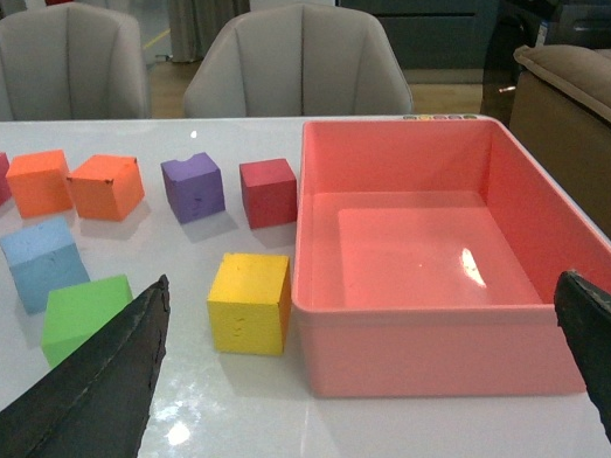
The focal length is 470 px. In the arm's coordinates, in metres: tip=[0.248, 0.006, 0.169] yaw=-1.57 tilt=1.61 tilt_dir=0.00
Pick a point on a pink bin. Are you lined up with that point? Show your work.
Pink bin: pixel (422, 346)
Where the gripper would land if it went straight down: below the picture
Gap right in the picture ≈ 0.069 m
Gap up in the picture ≈ 0.160 m
Picture right, in the arm's axes = (cos(yaw), sin(yaw)) = (cos(-1.57), sin(-1.57)) = (0.001, -1.000)
Picture up, in the arm's axes = (-sin(yaw), cos(yaw)) = (1.000, 0.001)
Move = gap right × picture right + gap up × picture up = 0.069 × (0.001, -1.000) + 0.160 × (1.000, 0.001) = (0.160, -0.069) m
New position = tip + move = (0.248, 0.006) + (0.160, -0.069) = (0.408, -0.063) m
Length of the move = √(0.160² + (-0.069)²) = 0.174 m
Lined up (within 0.02 m)? 0.174 ≥ 0.02, so no
